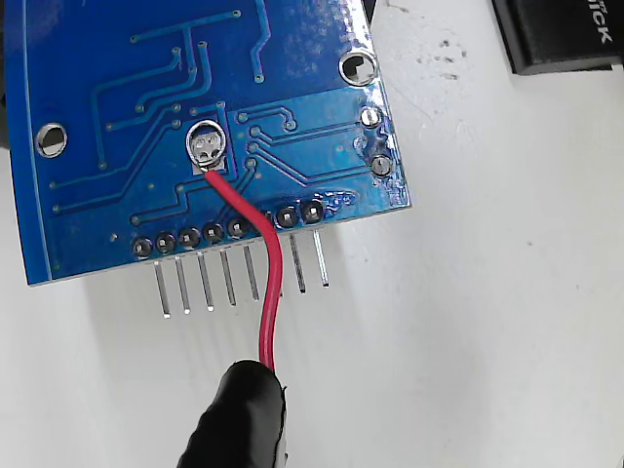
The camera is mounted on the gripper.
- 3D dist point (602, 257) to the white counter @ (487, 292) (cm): 4.5
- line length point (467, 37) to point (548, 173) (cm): 5.5
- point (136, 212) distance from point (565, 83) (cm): 16.0
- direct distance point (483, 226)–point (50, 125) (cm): 14.3
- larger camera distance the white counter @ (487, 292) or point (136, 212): white counter @ (487, 292)
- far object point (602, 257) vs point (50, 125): point (602, 257)
